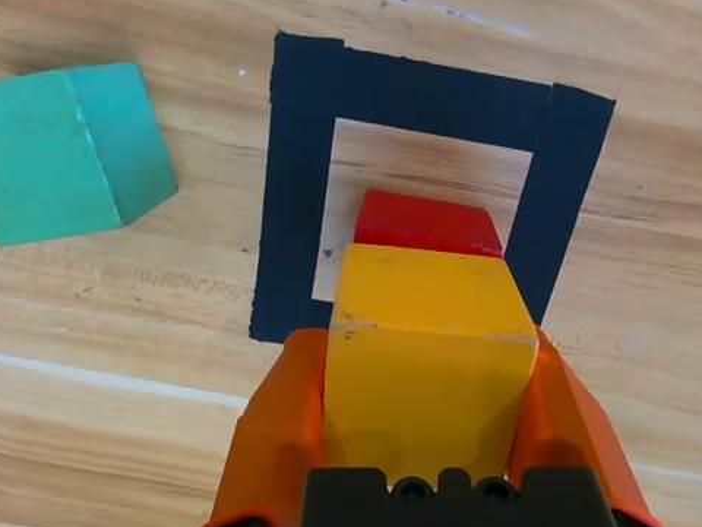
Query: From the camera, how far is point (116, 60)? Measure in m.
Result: about 0.181 m
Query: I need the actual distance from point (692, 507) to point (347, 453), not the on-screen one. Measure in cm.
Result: about 18.2 cm
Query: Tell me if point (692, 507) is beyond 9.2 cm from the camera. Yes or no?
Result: yes
